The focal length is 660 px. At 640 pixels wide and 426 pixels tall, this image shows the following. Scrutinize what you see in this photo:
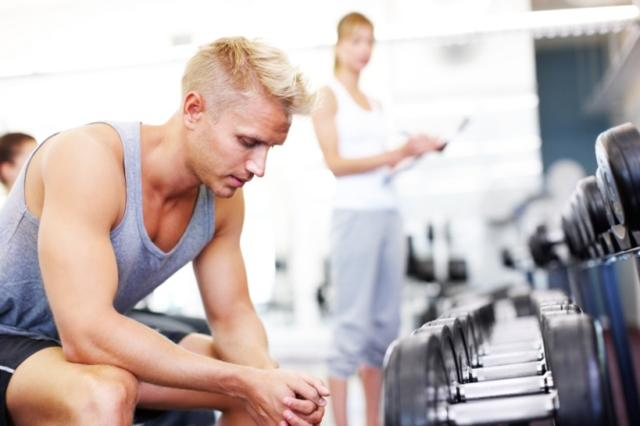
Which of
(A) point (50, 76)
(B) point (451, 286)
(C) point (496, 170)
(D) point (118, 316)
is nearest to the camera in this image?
(D) point (118, 316)

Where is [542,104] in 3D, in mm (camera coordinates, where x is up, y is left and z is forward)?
(1417, -2903, 8625)

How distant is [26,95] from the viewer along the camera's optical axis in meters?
5.41

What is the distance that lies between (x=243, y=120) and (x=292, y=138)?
4.65m

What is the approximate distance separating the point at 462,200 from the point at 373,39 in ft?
17.7

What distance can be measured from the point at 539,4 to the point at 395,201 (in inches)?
234

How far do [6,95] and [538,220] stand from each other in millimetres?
4813

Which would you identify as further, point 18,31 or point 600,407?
point 18,31

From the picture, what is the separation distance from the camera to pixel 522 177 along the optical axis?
7773 mm

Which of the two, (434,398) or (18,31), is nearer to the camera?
(434,398)

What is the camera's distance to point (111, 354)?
3.80ft

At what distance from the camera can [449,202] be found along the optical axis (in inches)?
295

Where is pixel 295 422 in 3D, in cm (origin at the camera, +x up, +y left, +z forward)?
(-37, 4, 117)

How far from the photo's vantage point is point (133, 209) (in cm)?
131

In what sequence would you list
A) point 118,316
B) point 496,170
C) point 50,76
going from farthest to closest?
point 496,170 > point 50,76 > point 118,316

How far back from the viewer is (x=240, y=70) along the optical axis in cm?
133

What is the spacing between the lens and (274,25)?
490 cm

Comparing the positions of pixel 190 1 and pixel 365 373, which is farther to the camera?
pixel 190 1

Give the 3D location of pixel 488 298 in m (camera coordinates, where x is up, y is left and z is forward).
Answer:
(-0.40, -0.80, 3.12)

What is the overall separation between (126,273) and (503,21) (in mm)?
3319

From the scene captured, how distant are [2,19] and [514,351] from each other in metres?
4.84

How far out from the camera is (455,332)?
130 centimetres

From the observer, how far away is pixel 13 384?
119cm
